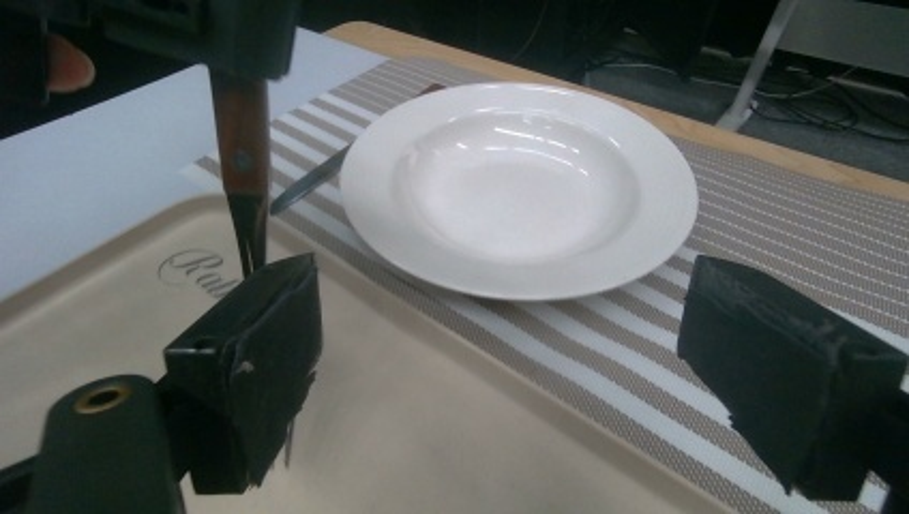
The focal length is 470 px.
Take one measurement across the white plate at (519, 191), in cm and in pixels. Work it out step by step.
Physical span ≈ 20.4 cm
Edge pixels: (341, 191), (695, 191)
Span in the image = 695 - 341 = 354 px
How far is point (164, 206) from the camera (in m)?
0.32
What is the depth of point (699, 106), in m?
1.62
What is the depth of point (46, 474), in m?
0.05
